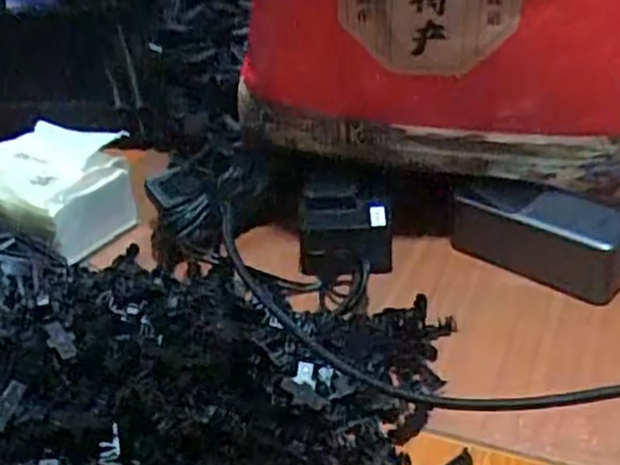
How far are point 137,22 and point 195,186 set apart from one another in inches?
8.77

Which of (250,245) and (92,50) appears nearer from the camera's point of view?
(250,245)

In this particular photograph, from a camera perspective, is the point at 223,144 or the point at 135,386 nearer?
the point at 135,386

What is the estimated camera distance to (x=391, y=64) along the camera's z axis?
526 millimetres

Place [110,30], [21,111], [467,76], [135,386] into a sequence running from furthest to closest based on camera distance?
[21,111] → [110,30] → [467,76] → [135,386]

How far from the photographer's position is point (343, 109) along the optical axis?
0.576 metres

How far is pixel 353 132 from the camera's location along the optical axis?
58.6 cm

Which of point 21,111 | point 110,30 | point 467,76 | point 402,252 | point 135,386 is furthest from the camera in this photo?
point 21,111

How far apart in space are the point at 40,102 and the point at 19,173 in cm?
24.6

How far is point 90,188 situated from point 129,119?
20.3 cm

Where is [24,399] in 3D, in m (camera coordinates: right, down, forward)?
(-0.146, 0.086, 0.378)

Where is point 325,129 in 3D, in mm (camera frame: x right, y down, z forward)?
(12, -84, 598)

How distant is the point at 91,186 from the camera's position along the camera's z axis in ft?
2.055

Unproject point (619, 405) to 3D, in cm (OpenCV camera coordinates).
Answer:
(20.8, 11.6, 49.5)

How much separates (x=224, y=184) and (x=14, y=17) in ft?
1.128

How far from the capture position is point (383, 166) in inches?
23.51

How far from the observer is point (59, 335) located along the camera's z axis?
1.290ft

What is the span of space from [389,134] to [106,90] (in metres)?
0.373

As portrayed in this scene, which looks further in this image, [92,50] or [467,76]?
[92,50]

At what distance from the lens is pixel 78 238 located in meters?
0.614

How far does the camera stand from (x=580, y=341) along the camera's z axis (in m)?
0.521

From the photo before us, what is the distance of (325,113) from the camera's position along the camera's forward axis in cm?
58.7

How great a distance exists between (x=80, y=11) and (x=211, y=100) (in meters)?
0.157
